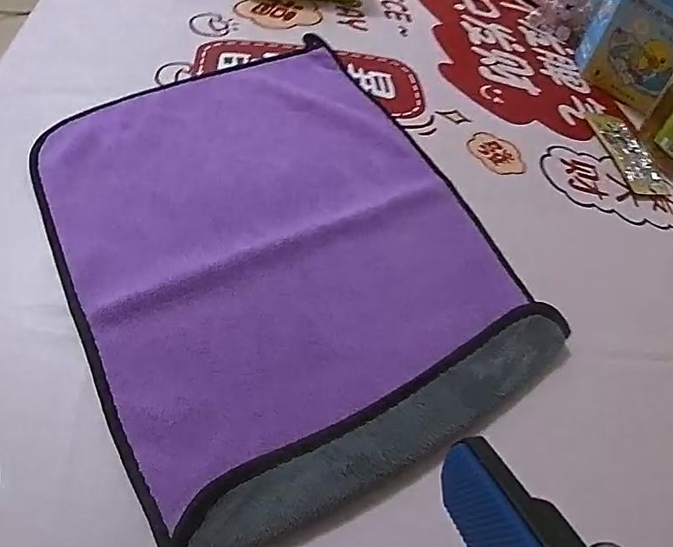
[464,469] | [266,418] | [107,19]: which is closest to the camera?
[464,469]

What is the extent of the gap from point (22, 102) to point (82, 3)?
173 mm

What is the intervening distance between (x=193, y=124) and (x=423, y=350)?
241mm

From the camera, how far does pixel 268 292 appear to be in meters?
0.330

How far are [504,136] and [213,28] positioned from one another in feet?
0.986

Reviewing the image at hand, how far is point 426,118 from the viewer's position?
46.8cm

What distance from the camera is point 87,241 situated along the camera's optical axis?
0.318m

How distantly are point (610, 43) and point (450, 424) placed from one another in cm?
51.3

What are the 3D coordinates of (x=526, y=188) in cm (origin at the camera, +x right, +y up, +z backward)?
(17.1, 7.4, -44.9)

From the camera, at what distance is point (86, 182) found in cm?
34.2

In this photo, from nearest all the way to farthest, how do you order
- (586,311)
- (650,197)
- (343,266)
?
(343,266)
(586,311)
(650,197)

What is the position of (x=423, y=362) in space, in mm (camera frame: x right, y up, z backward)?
(56, -55, -329)

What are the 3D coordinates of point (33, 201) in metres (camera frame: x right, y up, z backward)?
(-0.211, 0.054, -0.330)

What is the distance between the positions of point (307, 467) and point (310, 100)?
0.300 metres

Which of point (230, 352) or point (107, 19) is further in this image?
point (107, 19)

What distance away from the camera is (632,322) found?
401 mm

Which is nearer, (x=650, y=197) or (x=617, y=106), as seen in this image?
(x=650, y=197)

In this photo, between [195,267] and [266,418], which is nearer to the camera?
[266,418]

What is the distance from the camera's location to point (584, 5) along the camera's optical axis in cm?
60.6

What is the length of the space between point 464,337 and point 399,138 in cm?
17.9

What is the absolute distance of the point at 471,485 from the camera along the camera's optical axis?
104 mm

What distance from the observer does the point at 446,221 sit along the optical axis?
0.398 metres

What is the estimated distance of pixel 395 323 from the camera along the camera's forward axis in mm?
340
